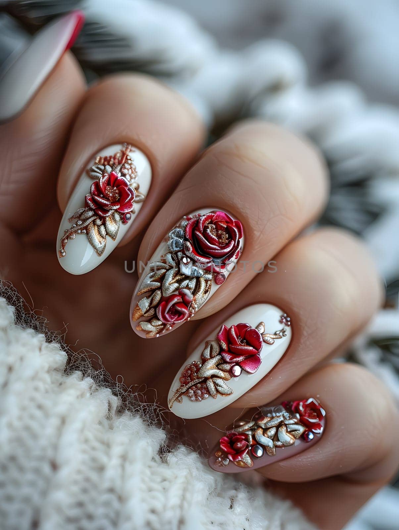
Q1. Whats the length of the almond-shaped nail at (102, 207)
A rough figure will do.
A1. 0.02 metres.

